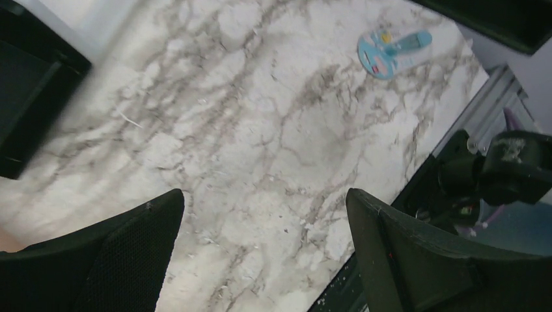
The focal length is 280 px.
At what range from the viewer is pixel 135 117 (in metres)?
0.297

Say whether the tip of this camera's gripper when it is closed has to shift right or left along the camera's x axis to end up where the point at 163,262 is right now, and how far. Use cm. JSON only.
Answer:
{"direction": "left", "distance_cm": 4.2}

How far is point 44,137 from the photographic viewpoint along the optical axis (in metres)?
0.264

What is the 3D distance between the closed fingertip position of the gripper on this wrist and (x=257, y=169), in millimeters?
194

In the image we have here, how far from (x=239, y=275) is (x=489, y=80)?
59.9 cm

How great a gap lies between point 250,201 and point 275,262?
79 mm

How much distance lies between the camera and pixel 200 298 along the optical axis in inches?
11.79

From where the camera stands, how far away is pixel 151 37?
314 mm

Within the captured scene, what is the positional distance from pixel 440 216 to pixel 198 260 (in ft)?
1.223

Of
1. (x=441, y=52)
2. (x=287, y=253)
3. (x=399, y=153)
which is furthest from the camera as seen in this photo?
(x=441, y=52)

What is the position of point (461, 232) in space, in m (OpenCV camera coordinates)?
(0.303, 0.121, 0.464)

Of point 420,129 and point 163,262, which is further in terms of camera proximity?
point 420,129

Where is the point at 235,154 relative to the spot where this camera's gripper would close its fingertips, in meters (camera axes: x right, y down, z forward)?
(-0.043, -0.025, 0.186)

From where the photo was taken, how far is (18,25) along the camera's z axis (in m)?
0.217

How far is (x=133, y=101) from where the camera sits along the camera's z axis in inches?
11.75

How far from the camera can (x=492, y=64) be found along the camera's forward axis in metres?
0.574

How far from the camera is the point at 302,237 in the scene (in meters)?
0.355

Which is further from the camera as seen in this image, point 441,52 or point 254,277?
point 441,52

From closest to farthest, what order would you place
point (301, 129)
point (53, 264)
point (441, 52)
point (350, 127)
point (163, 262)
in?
point (53, 264) → point (163, 262) → point (301, 129) → point (350, 127) → point (441, 52)

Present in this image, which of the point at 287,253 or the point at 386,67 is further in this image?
the point at 386,67

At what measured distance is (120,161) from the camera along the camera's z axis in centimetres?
28.6

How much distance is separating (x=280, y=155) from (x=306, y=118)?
0.209 ft

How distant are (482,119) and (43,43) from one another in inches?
25.76

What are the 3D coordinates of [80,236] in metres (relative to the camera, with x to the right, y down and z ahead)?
(-0.059, 0.023, 0.083)

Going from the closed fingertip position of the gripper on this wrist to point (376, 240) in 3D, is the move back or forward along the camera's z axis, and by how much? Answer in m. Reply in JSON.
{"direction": "back", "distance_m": 0.042}

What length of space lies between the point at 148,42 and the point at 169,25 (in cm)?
3.3

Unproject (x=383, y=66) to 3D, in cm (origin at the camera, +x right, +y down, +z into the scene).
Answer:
(16.7, -14.8, 44.6)
